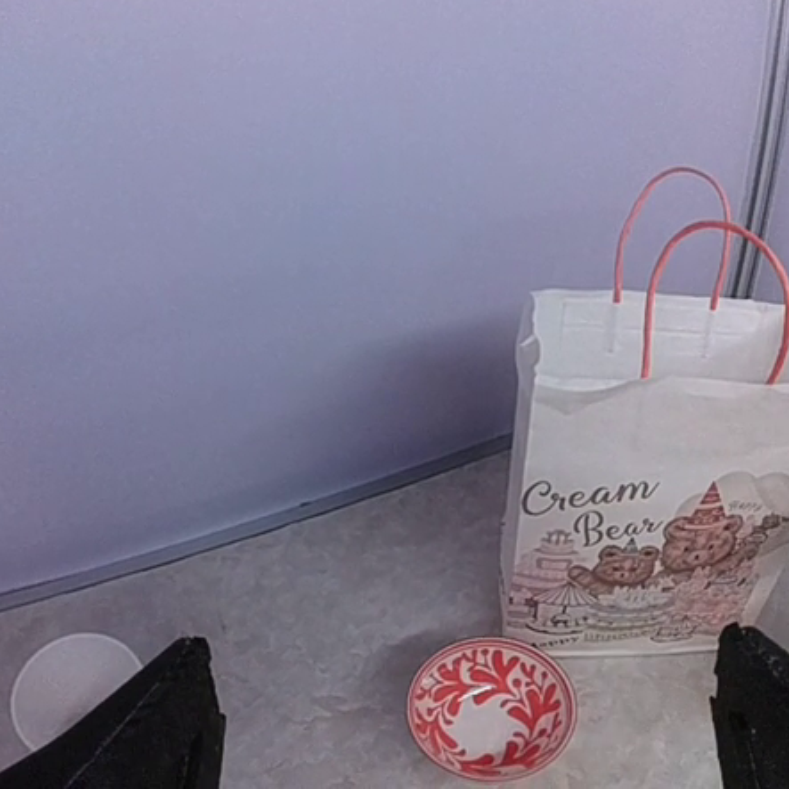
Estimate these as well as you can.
Q1. Robot, how far are your fingertips from the red-patterned bowl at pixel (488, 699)? Give it in cm. Round it. Format: JSON
A1. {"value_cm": 38}

Q2. How far is the white paper bag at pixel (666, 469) in front of your fingers, counting only the direction they point? Give it in cm. Round it. Format: JSON
A2. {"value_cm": 24}

Q3. sideways move needed to align with the white paper bag? Give it in cm. Round it. Format: JSON Use signs: + is left.
A3. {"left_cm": -13}

